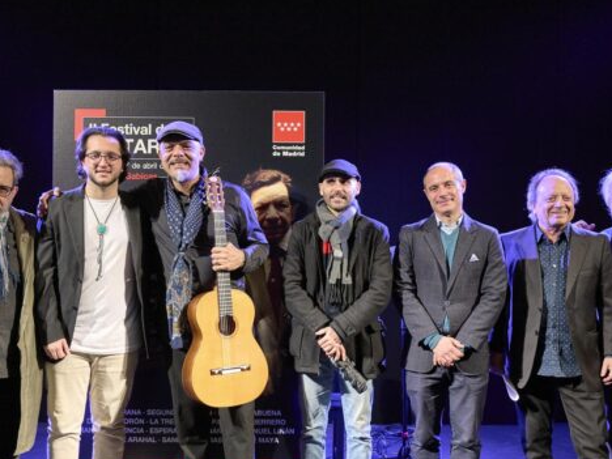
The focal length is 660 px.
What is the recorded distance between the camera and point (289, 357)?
11.8 feet

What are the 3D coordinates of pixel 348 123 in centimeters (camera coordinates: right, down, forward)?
(37, -92, 584)

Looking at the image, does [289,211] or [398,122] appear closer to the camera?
[289,211]

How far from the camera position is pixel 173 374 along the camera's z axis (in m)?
3.15

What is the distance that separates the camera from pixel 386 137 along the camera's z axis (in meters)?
5.88

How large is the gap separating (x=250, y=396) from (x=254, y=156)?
1389mm

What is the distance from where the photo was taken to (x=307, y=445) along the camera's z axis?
3.28 metres

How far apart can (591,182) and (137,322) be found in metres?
4.41

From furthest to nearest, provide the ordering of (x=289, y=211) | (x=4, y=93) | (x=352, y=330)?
(x=4, y=93)
(x=289, y=211)
(x=352, y=330)

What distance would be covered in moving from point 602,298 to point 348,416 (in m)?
1.37

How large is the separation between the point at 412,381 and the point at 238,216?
119 centimetres

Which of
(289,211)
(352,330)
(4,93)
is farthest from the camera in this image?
(4,93)

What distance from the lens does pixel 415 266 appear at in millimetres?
3358

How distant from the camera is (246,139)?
379 cm

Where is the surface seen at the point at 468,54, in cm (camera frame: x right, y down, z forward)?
(142, -153, 596)

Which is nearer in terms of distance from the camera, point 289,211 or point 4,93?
point 289,211

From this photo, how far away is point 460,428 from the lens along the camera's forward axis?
322 cm

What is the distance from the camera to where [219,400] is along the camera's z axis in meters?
3.03

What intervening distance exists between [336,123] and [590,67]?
231 centimetres

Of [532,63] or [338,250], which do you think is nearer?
[338,250]

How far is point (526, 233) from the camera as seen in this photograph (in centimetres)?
341

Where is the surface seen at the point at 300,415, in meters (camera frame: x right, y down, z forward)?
(-0.03, 1.05, 3.69)

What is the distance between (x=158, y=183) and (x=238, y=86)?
8.54 ft
